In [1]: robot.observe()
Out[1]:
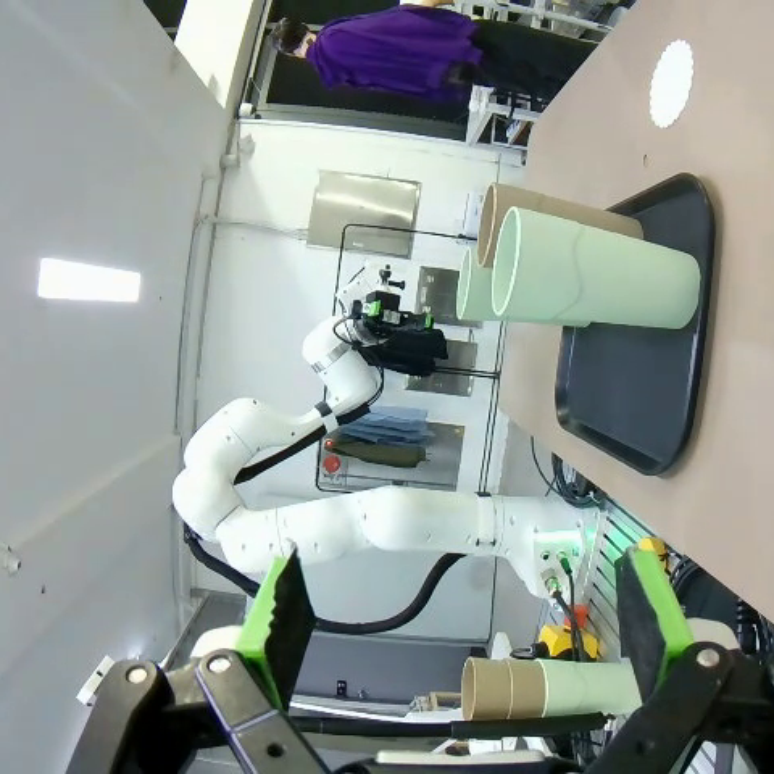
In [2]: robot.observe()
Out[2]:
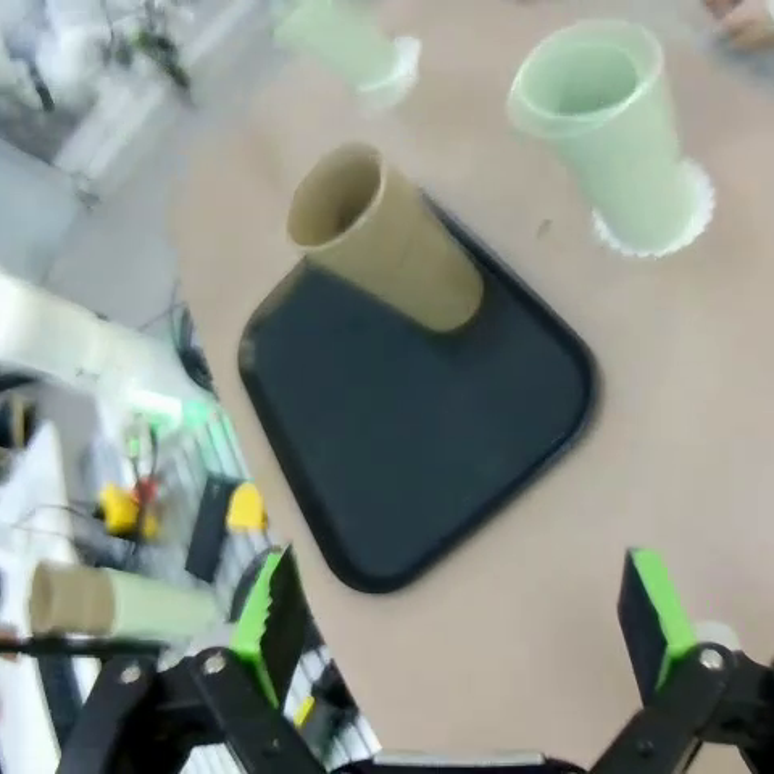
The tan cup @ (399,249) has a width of 7.3 centimetres.
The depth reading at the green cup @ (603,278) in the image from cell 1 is 42.4 centimetres.
